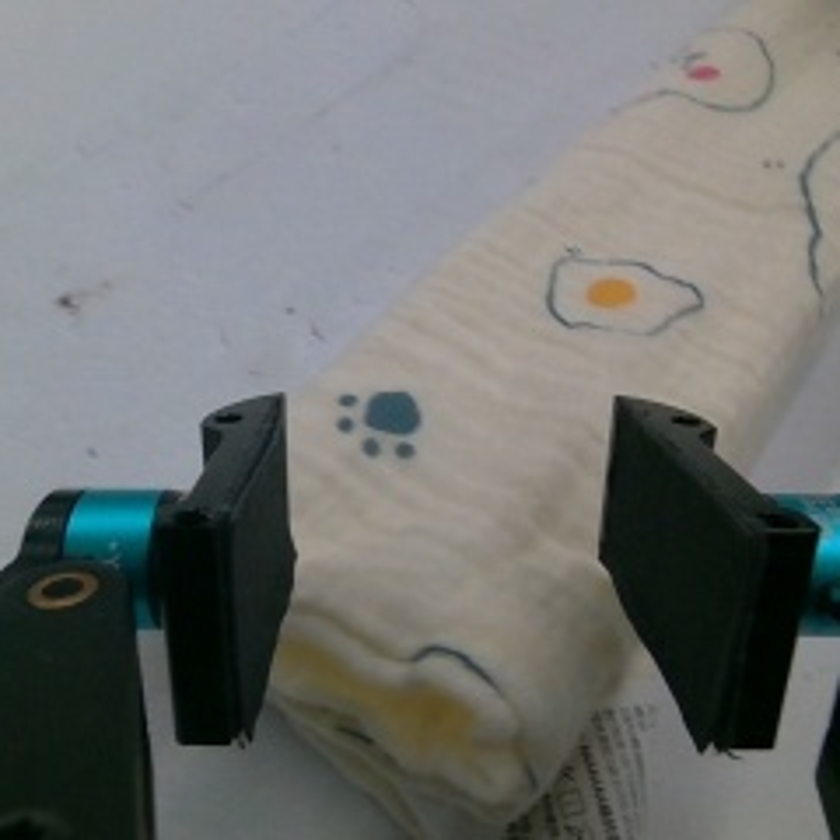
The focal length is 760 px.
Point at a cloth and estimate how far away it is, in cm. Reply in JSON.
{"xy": [649, 285], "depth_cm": 15.6}
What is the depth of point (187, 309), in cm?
17.8
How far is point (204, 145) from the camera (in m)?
0.214
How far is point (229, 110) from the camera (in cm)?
22.4
